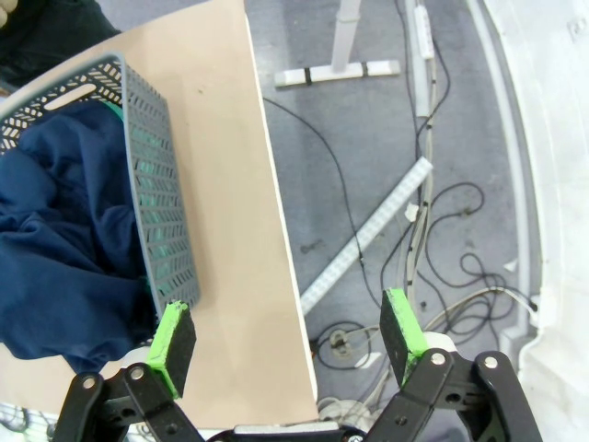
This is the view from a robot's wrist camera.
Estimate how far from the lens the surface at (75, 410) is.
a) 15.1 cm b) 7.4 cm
b) 7.4 cm
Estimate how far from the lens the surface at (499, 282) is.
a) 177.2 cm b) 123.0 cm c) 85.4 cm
b) 123.0 cm
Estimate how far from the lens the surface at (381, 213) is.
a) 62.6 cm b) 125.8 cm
b) 125.8 cm
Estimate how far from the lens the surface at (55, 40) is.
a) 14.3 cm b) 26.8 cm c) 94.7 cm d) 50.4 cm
d) 50.4 cm
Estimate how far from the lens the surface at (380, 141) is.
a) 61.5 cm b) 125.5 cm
b) 125.5 cm
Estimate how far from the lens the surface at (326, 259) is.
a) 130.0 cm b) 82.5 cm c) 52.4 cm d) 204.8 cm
a) 130.0 cm
